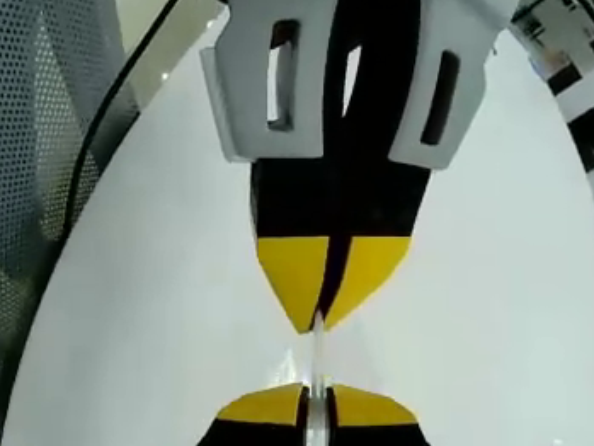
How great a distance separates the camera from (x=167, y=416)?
0.171m

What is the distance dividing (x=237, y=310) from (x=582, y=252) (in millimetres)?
813

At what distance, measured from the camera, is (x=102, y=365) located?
0.537ft

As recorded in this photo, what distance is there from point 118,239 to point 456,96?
0.189 metres

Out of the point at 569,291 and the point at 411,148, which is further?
the point at 569,291

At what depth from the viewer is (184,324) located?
197mm

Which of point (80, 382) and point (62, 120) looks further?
point (62, 120)

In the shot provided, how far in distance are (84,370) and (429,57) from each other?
0.677 ft

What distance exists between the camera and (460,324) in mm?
320

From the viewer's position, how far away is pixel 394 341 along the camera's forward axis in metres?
0.271

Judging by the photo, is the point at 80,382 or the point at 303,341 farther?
the point at 303,341

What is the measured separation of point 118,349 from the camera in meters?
0.172

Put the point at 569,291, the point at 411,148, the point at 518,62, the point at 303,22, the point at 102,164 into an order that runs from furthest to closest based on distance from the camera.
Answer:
the point at 518,62
the point at 569,291
the point at 102,164
the point at 411,148
the point at 303,22

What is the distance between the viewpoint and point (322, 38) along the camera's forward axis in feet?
0.250

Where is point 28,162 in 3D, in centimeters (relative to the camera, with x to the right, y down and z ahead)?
(-15.5, -3.3, 16.3)

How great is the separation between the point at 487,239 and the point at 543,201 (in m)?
0.308

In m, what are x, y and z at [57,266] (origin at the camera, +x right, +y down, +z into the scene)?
(-0.135, 0.025, 0.169)

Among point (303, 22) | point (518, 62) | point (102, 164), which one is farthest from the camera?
point (518, 62)

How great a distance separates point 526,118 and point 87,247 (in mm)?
941

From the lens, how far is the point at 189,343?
19.5 centimetres

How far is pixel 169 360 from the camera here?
18.4 centimetres

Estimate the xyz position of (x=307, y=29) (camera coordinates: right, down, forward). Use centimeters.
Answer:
(0.2, -4.4, 7.4)

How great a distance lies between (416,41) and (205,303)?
0.181m
